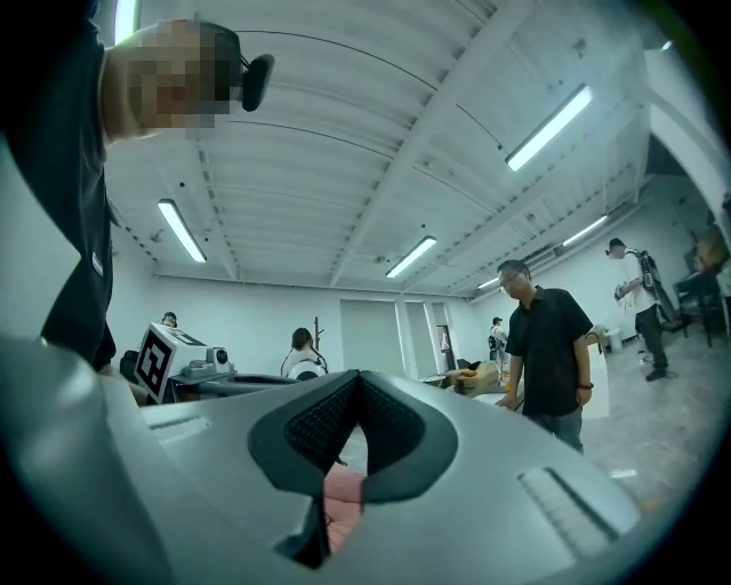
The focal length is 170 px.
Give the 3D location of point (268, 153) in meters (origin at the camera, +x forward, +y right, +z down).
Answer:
(1.209, -0.846, -1.214)

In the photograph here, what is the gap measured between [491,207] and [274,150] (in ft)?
9.120

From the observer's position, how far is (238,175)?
1316mm

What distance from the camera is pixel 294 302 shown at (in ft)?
10.924

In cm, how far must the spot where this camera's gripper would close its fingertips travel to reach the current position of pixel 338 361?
344.3

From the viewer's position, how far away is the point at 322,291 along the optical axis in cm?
368.9

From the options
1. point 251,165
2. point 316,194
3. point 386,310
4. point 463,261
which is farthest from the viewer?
point 386,310

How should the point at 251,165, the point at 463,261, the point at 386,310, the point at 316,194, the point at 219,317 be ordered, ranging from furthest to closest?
the point at 386,310, the point at 463,261, the point at 219,317, the point at 316,194, the point at 251,165

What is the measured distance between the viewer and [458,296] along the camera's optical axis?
529.5 centimetres

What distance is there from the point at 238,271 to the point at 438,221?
11.616 feet

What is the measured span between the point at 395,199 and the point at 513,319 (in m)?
1.710

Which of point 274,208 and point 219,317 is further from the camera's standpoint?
point 219,317

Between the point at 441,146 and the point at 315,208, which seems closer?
the point at 441,146

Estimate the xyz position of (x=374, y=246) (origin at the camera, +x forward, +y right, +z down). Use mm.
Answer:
(2745, 180, -680)

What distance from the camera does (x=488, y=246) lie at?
9.772 feet

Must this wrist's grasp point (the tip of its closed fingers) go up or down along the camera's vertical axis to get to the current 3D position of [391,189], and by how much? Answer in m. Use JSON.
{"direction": "up", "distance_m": 1.034}

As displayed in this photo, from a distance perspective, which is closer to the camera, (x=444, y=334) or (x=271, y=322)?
(x=271, y=322)

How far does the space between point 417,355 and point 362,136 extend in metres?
4.495

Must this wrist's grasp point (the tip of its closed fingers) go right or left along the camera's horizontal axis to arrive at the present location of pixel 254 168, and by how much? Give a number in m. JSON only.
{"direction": "left", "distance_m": 1.040}

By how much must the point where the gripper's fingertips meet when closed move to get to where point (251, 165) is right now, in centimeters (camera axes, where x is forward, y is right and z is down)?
(115.5, -104.4, -121.9)

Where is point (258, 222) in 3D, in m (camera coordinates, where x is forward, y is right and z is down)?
(1.949, -1.339, -0.849)

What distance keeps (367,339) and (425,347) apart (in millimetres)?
1781

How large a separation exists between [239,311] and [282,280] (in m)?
1.015

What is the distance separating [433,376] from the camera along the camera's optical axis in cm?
351.7

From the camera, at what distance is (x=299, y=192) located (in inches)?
65.92

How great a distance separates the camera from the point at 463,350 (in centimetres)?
449.3

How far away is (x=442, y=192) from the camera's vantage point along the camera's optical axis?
1.821m
